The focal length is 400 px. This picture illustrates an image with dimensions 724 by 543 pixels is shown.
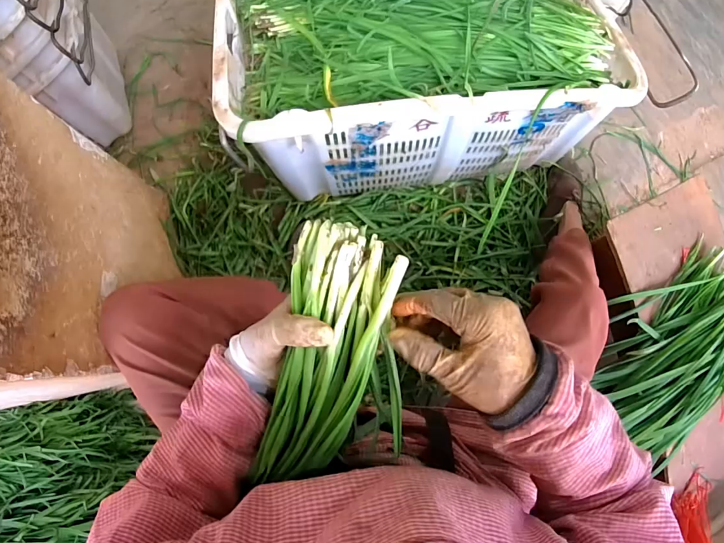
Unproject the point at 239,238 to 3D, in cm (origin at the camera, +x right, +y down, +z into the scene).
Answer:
(-25.4, -6.7, 79.3)

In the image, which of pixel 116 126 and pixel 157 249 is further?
pixel 116 126

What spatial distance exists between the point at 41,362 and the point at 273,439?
0.238m

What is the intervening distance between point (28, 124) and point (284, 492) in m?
0.523

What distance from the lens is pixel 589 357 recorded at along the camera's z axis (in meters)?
0.431

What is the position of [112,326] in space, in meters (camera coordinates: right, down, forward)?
(-0.277, 0.064, 0.377)

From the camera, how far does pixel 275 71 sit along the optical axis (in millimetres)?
566

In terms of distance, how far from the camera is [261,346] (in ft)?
0.990

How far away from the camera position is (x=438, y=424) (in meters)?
0.424

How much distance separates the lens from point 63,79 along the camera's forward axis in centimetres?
57.2

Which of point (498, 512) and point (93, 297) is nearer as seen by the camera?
point (498, 512)

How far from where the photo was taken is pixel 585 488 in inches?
9.31

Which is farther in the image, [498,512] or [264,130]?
[264,130]

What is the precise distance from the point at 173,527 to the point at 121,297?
10.55 inches

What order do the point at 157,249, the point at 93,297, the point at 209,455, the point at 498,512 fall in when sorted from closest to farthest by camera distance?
the point at 498,512 < the point at 209,455 < the point at 93,297 < the point at 157,249

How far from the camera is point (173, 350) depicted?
39.1 cm

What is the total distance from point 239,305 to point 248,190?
1.227ft

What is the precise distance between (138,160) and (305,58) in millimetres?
550

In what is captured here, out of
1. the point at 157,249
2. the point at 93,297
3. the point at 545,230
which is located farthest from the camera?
the point at 545,230

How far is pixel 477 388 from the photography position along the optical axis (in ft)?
0.799

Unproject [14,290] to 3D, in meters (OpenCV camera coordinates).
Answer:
(-0.331, 0.022, 0.271)

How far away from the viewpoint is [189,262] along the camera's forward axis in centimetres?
76.4

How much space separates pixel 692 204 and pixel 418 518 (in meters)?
0.713
